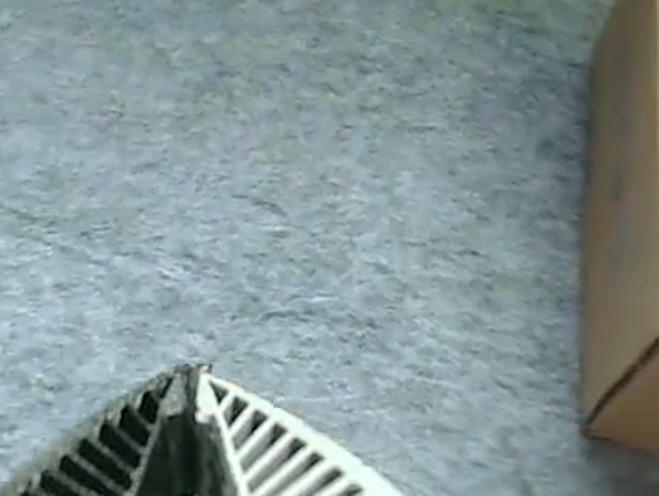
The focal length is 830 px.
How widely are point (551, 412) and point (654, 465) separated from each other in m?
0.027

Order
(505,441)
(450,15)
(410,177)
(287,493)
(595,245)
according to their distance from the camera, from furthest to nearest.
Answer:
(450,15)
(410,177)
(595,245)
(505,441)
(287,493)

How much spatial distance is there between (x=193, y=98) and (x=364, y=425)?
0.416 feet

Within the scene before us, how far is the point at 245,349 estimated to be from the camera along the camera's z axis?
219mm

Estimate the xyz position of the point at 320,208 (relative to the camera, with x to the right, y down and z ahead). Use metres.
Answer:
(-0.003, -0.012, 0.252)

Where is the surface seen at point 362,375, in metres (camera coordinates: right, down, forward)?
(0.009, 0.034, 0.219)

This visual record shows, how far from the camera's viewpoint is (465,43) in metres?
0.307

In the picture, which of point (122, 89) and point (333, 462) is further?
point (122, 89)

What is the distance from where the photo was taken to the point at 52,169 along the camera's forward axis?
249 mm

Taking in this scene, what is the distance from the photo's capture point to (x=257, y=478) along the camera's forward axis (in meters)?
0.104

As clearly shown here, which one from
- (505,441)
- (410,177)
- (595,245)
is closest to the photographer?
(505,441)

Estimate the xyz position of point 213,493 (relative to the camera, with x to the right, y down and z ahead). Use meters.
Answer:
(-0.016, 0.034, 0.114)

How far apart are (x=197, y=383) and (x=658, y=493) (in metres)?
0.137

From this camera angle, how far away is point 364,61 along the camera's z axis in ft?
0.971

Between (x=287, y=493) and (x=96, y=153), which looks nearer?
(x=287, y=493)

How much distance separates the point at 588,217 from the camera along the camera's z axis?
0.258m

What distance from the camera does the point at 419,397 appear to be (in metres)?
0.218

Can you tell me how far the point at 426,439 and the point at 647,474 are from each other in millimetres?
54

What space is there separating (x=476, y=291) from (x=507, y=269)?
0.51 inches

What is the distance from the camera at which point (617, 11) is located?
0.937ft

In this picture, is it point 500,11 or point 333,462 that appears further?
point 500,11

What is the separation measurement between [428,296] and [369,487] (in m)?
0.140

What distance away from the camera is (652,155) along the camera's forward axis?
213 mm
